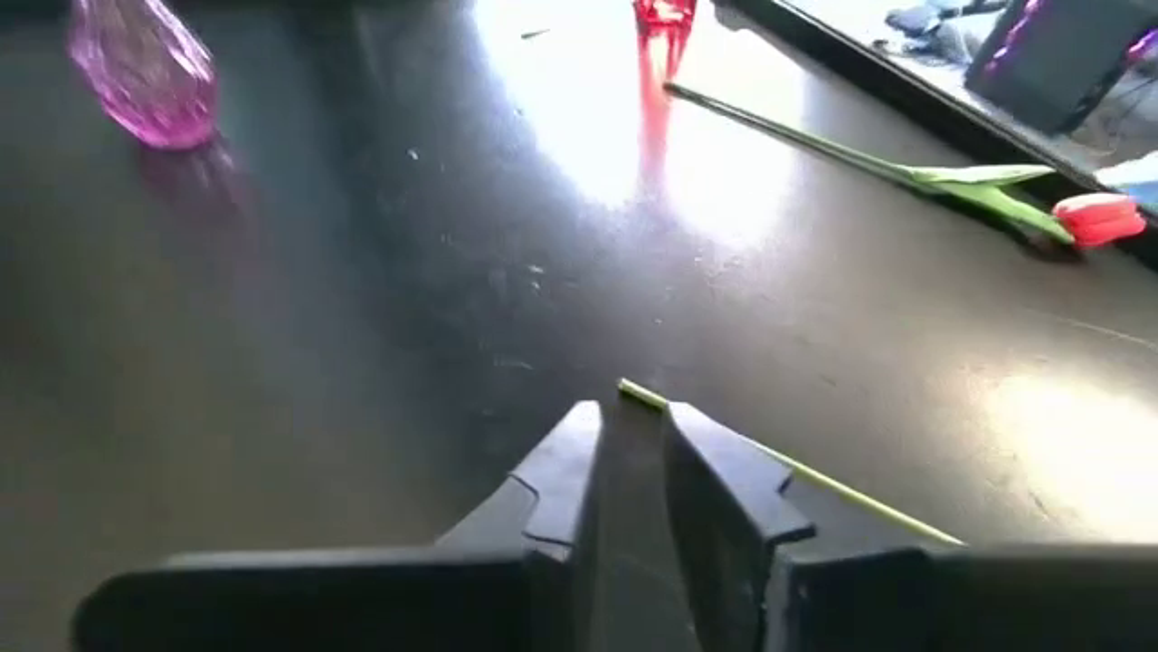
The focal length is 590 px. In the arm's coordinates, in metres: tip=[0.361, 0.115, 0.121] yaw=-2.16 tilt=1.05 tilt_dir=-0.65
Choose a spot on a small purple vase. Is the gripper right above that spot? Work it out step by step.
Small purple vase: pixel (147, 73)
Going straight down, the gripper lands at: (583, 612)
Error right in the image ~ -0.230 m
Error up in the image ~ 0.235 m
Image right, in the arm's axes = (cos(yaw), sin(yaw)) = (cos(-2.16), sin(-2.16)) = (-0.556, -0.831)
Image up, in the arm's axes = (-sin(yaw), cos(yaw)) = (0.831, -0.556)
Move = error right * image right + error up * image up = -0.230 * (-0.556, -0.831) + 0.235 * (0.831, -0.556) = (0.323, 0.060) m
Goal = tip + move = (0.361, 0.115) + (0.323, 0.060) = (0.684, 0.175) m
Distance to move = sqrt(0.323**2 + 0.060**2) = 0.329 m
Lined up (within 0.02 m)? 0.329 >= 0.02, so no
